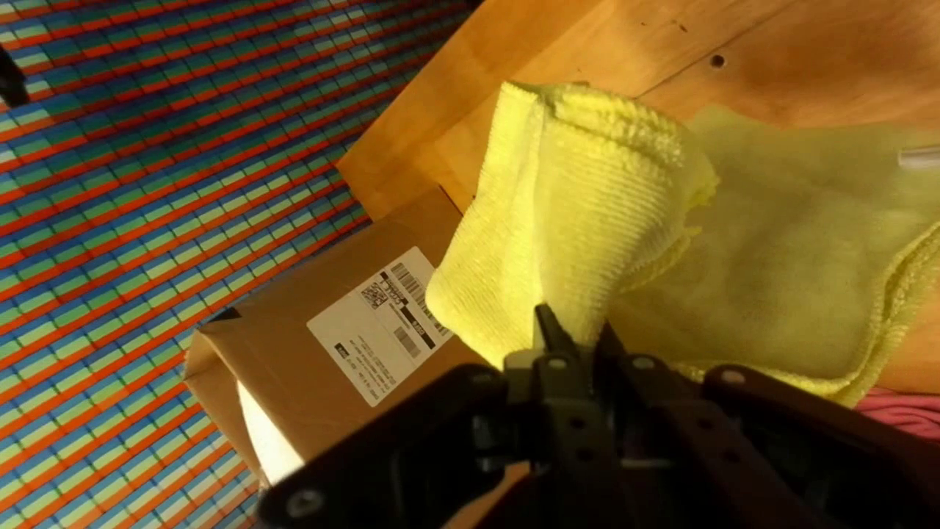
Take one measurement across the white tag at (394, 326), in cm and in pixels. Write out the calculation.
Actual size ≈ 10.0 cm
Edges: (360, 284), (422, 362)
Size in pixels = √((422 - 360)² + (362 - 284)²) = 100 px
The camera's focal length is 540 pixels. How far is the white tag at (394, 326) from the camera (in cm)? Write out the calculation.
Distance = focal length · actual size / size in pixels = 540 · 10.0 / 100 = 54.0 cm
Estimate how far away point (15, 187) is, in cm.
75.7
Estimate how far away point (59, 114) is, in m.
0.804
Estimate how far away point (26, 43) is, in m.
0.799
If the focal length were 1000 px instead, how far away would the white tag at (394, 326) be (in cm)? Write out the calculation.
Distance = focal length · actual size / size in pixels = 1000 · 10.0 / 100 = 100.0 cm
